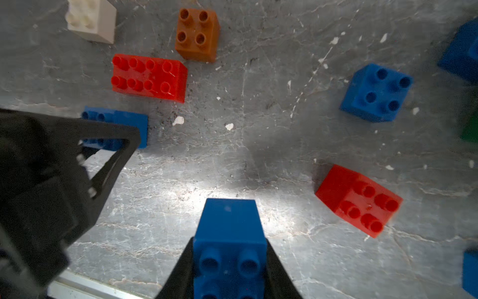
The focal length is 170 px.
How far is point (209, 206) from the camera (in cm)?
9.7
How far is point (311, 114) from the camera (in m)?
0.150
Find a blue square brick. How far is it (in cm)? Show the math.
Pixel: (229, 243)
Opposite edges: (193, 248), (266, 248)
Span in the image = 266 - 193 = 73 px
Physical span ≈ 3.1 cm
Distance from the camera = focal length * physical span / span in the image = 170 * 3.1 / 73 = 7.2 cm
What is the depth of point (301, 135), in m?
0.153
